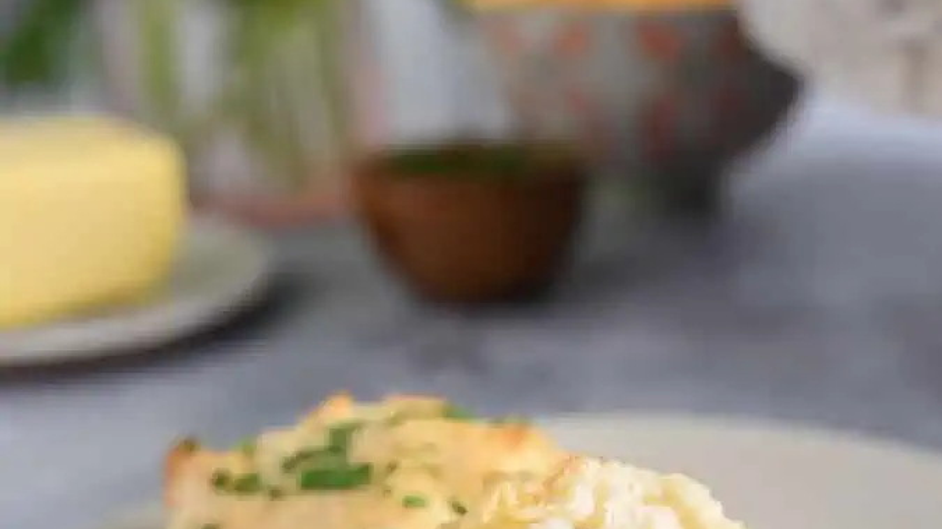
Checking: how far is the small wooden bowl at (473, 215) from my camera right now? -> Around 65.0 cm
Does the spot at (635, 92) lie beyond 37 cm of the camera? -> Yep
How far does the camera sit from the spot at (143, 31)? -> Around 73.3 cm
Which is farther out, the spot at (106, 203) or the spot at (263, 507)? -> The spot at (106, 203)
